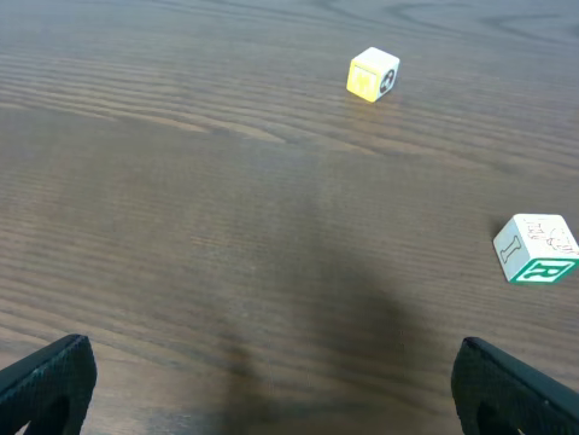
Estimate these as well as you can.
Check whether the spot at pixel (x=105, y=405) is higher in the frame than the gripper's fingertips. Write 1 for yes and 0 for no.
0.
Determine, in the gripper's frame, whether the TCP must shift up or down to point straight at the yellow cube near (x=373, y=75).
Up.
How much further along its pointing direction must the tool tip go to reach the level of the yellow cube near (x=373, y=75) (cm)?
27.4 cm.
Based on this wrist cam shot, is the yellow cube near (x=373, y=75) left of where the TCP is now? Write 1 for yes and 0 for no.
0
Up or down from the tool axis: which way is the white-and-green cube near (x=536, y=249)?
Down.
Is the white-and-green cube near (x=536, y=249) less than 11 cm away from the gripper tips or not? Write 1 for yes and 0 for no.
0
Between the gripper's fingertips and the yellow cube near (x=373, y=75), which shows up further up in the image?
The yellow cube near (x=373, y=75).
